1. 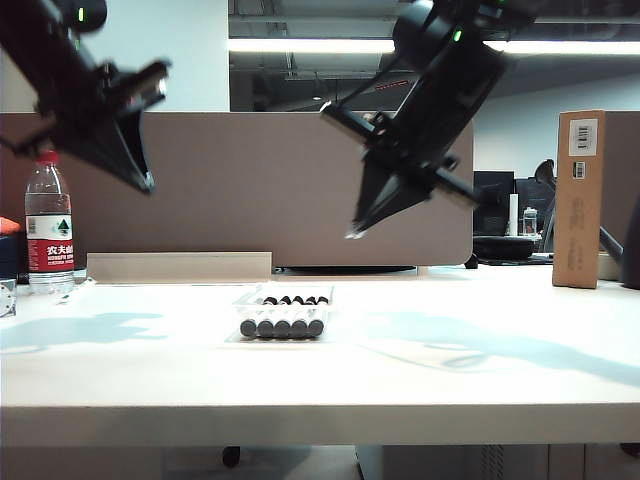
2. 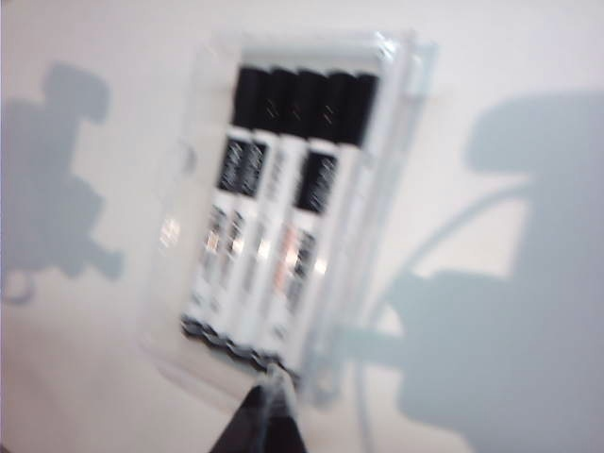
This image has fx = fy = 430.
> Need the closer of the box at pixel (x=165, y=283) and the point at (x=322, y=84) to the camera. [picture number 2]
point at (x=322, y=84)
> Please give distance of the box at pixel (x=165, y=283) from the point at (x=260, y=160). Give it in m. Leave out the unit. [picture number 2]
0.102
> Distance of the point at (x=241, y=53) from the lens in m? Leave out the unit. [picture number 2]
0.228
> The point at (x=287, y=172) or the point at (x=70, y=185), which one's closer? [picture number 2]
point at (x=287, y=172)
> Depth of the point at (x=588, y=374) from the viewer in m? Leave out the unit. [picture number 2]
0.152
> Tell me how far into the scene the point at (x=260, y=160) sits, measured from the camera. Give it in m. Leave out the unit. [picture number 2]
0.201
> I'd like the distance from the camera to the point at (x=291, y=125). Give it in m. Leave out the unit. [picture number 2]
0.192
